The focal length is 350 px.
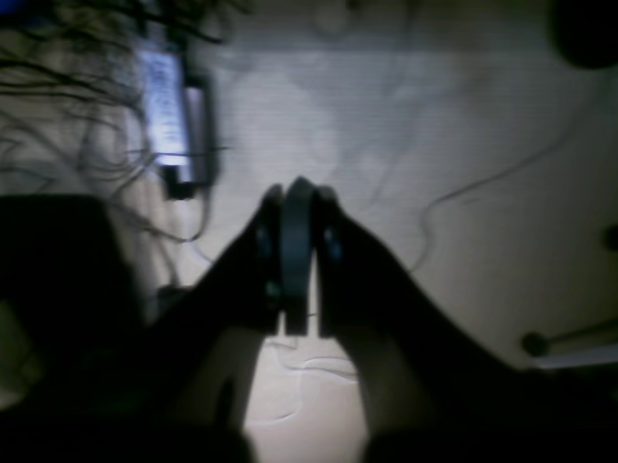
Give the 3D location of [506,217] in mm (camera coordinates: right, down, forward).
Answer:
(157, -11, 282)

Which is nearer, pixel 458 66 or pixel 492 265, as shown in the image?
pixel 458 66

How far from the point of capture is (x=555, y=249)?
30.0 cm

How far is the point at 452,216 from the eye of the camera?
27.8 centimetres

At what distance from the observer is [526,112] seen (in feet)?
0.801

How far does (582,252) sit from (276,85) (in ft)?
0.950

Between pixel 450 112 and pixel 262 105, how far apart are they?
12.7 cm

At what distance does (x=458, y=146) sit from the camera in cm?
25.3

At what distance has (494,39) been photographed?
0.222 metres

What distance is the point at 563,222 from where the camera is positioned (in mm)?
288

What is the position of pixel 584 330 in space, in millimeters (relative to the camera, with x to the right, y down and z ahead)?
(271, 98, 347)

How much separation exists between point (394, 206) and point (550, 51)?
13.9cm

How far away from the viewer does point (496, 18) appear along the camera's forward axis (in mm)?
217

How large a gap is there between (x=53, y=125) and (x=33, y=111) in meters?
0.014

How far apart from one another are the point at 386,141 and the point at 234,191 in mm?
116

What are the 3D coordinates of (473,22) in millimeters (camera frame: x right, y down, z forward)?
(101, -128, 216)

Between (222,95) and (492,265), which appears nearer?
(222,95)

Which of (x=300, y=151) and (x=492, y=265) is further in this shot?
(x=492, y=265)

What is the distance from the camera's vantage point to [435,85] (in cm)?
23.2

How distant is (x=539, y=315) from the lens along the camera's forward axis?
0.333m

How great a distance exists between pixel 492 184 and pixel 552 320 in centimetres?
16.8
